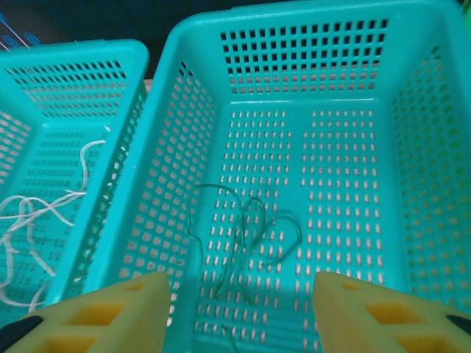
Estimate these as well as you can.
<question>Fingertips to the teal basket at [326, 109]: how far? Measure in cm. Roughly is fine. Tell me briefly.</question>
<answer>29 centimeters away.</answer>
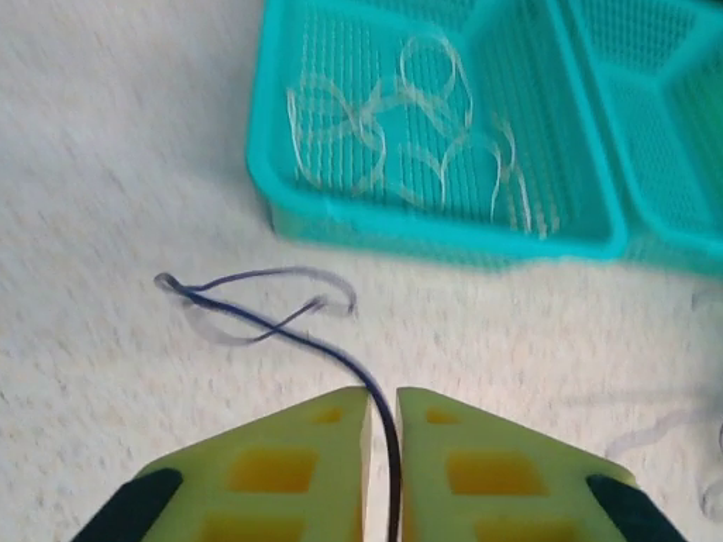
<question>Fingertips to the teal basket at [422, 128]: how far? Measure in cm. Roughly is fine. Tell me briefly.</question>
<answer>43 centimeters away.</answer>
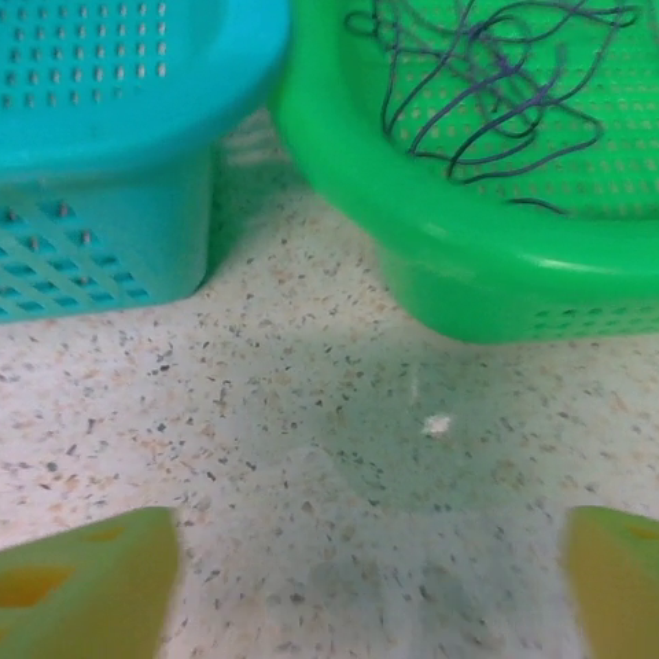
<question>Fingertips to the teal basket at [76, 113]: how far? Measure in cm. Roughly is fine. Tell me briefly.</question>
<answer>8 centimeters away.</answer>
